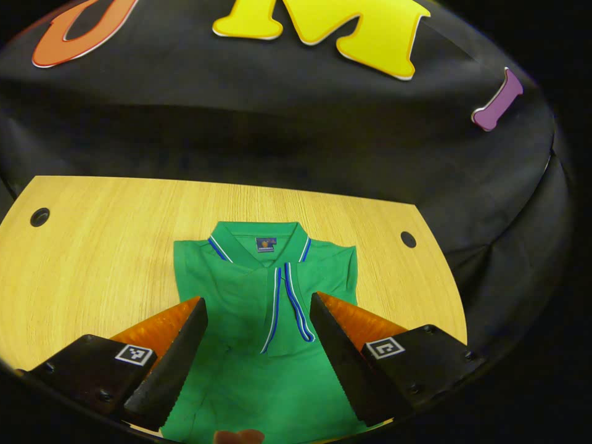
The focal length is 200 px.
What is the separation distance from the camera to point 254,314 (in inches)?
8.82

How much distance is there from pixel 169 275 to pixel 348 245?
0.304 metres

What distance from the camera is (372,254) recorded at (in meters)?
0.358

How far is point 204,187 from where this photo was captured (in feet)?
1.124

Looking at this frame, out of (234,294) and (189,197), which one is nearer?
(234,294)

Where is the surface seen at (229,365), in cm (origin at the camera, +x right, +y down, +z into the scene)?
(-6.9, 20.0, 16.7)

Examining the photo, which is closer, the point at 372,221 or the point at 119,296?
the point at 119,296

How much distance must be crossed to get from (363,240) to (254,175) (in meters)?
0.268

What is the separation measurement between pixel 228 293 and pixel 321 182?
31.8 centimetres

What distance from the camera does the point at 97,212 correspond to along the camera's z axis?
217mm

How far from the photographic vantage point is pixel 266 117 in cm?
28.8

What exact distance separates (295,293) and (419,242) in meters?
0.377

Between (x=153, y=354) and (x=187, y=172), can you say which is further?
(x=187, y=172)

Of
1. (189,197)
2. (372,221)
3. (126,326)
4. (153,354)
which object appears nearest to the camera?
(153,354)

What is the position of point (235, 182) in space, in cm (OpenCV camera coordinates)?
(-12.6, -9.6, 39.7)

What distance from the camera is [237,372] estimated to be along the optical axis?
0.535ft

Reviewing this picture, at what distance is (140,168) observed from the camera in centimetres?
30.0

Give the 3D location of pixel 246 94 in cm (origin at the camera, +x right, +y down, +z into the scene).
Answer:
(-6.5, -23.2, 24.3)

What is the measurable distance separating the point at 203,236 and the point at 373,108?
15.25 inches

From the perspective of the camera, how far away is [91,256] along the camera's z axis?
0.557 feet

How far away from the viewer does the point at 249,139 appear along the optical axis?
0.316 metres

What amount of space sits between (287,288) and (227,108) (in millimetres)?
329

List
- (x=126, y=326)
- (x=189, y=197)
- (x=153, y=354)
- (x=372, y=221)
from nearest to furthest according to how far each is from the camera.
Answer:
(x=153, y=354) → (x=126, y=326) → (x=189, y=197) → (x=372, y=221)
